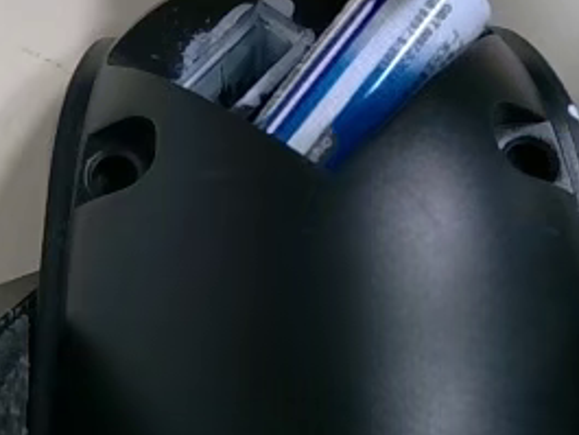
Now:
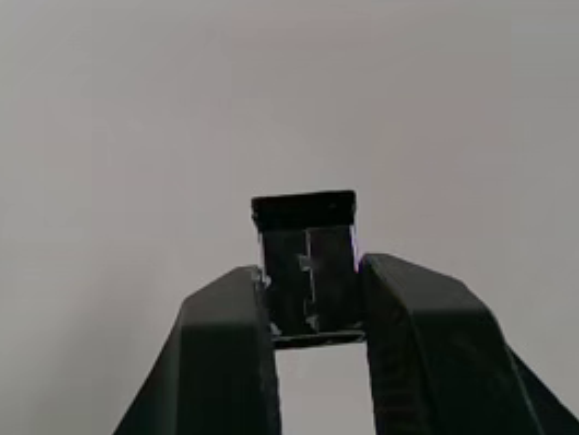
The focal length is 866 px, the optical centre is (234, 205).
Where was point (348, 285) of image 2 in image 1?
on the gripper
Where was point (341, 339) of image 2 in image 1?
on the gripper
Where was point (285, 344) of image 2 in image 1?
on the gripper
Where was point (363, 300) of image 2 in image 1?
on the gripper
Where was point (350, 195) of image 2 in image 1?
moved
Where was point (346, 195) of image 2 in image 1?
moved
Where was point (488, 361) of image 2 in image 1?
on the gripper
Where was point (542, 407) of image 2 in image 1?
on the gripper
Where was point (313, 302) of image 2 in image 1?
on the gripper
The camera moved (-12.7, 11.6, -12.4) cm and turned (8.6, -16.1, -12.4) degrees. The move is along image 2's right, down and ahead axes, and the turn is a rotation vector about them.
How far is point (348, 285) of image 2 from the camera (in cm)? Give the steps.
In image 1: it moves with the camera, so can't triangulate
Estimated depth ≈ 10.1 cm
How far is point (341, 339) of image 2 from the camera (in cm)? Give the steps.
In image 1: it moves with the camera, so can't triangulate
Estimated depth ≈ 10.0 cm
